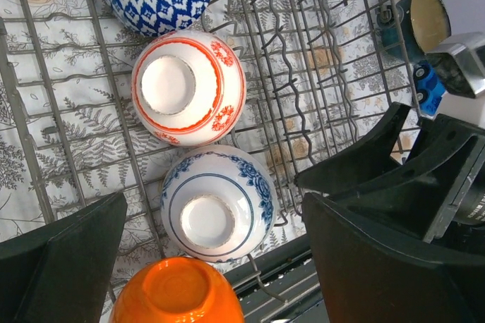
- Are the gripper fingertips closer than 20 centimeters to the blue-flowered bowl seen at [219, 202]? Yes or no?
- yes
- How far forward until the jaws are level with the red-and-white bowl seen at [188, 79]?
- Close to 12.4 centimeters.
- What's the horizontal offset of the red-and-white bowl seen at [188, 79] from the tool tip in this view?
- My estimate is 2.3 centimeters left.
